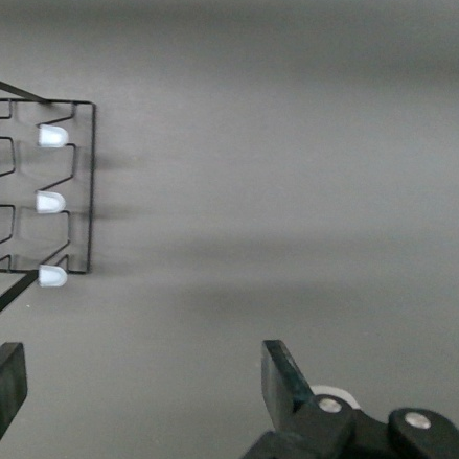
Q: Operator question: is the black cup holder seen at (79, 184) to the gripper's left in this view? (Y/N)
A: Y
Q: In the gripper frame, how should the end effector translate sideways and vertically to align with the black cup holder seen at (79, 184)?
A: left 11.0 cm, up 6.9 cm
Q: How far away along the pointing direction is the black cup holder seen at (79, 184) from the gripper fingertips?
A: 37.7 cm
